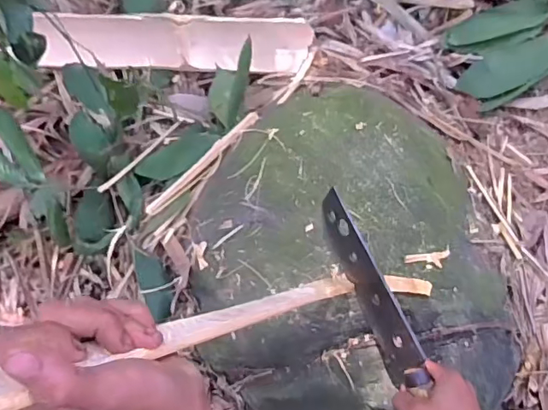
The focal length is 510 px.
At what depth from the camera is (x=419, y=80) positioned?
889 millimetres

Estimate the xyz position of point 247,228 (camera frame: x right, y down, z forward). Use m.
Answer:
(-0.031, 0.034, 0.678)

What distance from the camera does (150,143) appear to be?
0.881 m

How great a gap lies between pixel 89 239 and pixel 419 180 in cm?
50.7

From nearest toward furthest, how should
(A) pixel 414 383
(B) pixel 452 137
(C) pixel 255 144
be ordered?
(A) pixel 414 383, (C) pixel 255 144, (B) pixel 452 137

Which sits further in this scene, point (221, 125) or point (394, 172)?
point (221, 125)

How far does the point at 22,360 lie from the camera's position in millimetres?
238

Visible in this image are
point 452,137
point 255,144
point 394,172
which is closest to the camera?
point 394,172

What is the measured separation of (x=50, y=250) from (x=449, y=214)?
2.274 feet

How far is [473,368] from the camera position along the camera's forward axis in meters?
0.577

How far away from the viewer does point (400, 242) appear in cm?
61.7

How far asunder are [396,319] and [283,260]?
0.167 m

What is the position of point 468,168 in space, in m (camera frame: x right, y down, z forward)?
(0.300, -0.054, 0.762)

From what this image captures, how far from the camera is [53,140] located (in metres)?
1.072

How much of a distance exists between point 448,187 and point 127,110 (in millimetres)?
438

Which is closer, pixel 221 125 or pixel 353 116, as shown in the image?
pixel 353 116

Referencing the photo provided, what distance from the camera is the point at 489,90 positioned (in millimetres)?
867

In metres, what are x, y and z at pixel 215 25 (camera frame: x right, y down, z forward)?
(-0.089, -0.296, 0.953)

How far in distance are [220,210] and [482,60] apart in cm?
52.4

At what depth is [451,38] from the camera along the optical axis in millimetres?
899

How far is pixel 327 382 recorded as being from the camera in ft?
2.036

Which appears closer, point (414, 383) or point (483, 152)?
point (414, 383)

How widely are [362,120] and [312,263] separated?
0.220 meters
